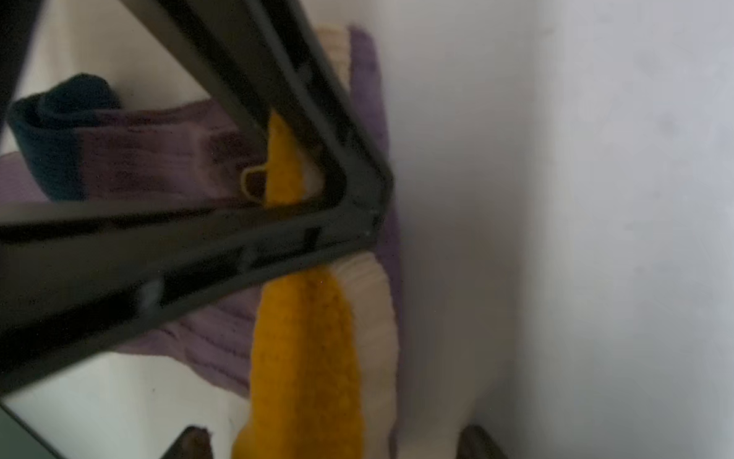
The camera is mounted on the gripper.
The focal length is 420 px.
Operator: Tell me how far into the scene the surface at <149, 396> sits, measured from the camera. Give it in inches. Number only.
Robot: 7.1
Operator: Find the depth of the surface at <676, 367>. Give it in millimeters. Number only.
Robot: 77
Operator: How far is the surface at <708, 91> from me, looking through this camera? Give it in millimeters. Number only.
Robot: 66
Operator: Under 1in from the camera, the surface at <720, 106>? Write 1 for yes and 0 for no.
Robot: 0
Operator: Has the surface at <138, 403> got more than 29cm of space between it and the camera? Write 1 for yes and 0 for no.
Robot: 0
